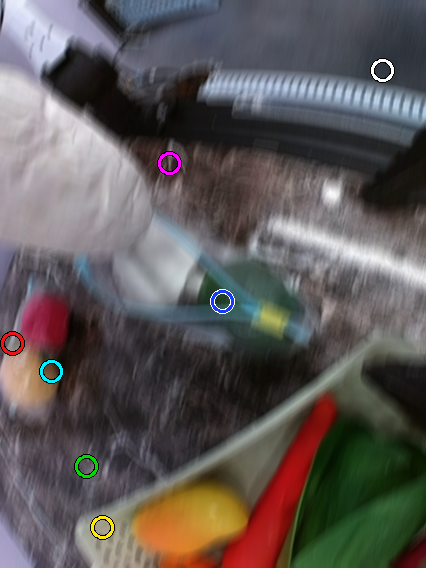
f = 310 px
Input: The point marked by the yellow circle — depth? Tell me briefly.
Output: I'd say 20.3 centimeters.
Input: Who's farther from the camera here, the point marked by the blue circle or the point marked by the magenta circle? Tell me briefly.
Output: The point marked by the magenta circle is further.
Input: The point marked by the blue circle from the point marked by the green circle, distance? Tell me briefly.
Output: It comes to 30.1 centimeters.
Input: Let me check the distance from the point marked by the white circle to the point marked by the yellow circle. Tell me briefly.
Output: That's roughly 55.2 centimeters.
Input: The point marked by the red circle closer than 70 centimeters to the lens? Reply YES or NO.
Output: YES
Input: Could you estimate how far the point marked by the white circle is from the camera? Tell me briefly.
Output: Roughly 24.8 centimeters from the viewpoint.
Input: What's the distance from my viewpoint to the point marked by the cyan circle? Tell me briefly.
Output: 31.8 centimeters, roughly.
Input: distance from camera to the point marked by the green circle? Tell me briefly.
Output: Around 29.8 centimeters.
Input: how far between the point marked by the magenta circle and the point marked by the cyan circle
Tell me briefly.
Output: It's about 28.8 centimeters.
